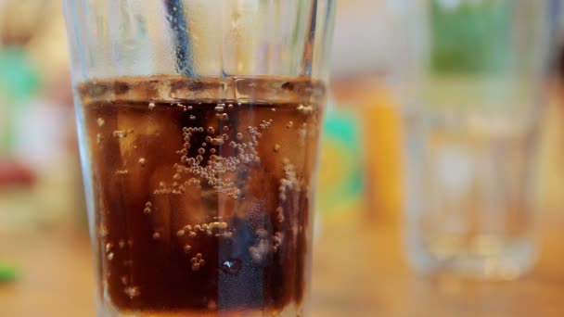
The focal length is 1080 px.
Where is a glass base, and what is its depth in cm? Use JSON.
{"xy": [474, 257], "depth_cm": 50.8}
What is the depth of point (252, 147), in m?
0.366
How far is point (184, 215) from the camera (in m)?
0.364
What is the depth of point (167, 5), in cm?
36.4
